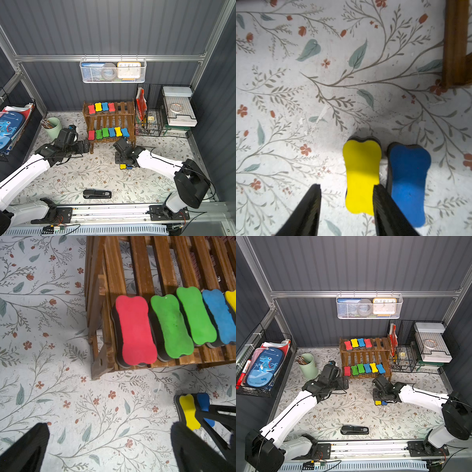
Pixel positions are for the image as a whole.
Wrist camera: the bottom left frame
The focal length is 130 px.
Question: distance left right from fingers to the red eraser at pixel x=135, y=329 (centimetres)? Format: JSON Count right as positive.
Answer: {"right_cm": 2.8}

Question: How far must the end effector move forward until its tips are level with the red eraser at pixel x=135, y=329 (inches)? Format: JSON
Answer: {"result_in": 2.5}

